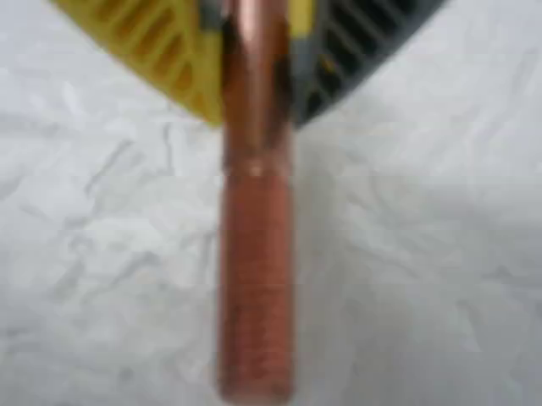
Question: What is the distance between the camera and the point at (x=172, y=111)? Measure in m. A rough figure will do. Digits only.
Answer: 0.14

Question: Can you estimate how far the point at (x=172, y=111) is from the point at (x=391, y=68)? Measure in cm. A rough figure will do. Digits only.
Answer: 8

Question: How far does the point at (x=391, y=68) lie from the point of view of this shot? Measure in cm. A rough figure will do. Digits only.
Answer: 13

